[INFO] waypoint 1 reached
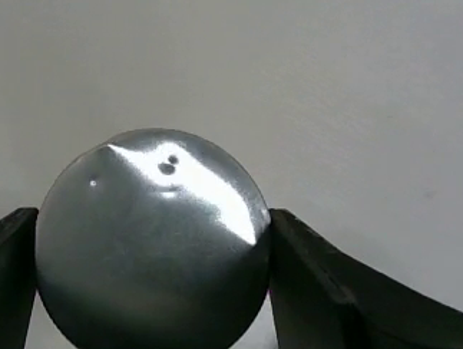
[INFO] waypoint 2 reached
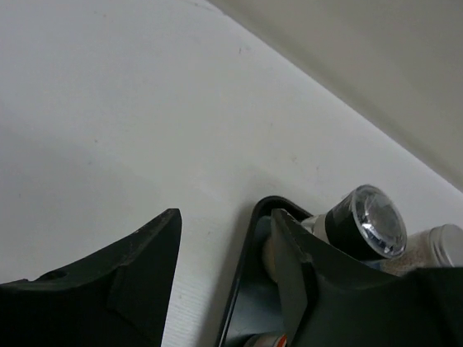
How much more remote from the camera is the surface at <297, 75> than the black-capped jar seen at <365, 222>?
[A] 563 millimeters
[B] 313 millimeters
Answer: B
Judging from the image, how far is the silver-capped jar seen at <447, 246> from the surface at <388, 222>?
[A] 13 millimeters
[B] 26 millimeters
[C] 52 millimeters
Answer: C
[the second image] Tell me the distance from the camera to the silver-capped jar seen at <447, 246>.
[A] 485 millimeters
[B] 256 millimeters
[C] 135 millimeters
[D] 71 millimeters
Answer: B
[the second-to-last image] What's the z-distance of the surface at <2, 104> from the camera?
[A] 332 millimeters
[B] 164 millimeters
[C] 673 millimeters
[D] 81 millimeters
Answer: A
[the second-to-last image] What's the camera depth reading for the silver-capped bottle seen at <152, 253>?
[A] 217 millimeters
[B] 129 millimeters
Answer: B
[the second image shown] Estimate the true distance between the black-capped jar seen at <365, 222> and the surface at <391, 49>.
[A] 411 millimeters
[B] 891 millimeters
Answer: A
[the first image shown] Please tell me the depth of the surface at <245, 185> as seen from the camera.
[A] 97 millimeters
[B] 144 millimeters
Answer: B
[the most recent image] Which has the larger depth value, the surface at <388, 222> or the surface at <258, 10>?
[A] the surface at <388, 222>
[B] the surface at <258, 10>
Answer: B
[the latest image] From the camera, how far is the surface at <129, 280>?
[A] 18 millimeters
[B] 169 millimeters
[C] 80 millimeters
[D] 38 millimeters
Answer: C
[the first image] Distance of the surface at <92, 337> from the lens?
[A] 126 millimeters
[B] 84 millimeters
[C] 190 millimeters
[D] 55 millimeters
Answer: A
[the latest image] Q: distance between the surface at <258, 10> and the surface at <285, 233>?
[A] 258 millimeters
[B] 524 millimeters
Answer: B
